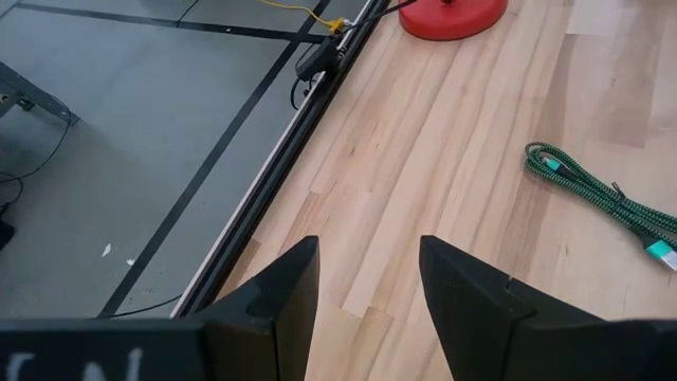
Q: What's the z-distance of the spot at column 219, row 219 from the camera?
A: about 1.517 m
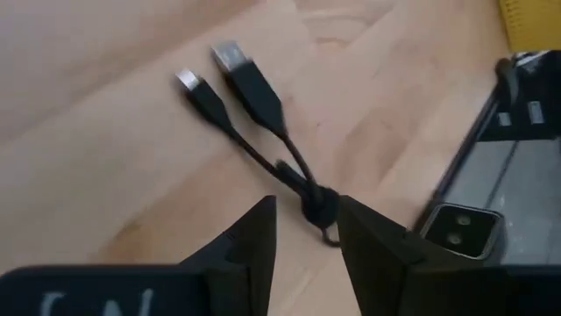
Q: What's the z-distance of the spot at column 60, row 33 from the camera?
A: about 0.100 m
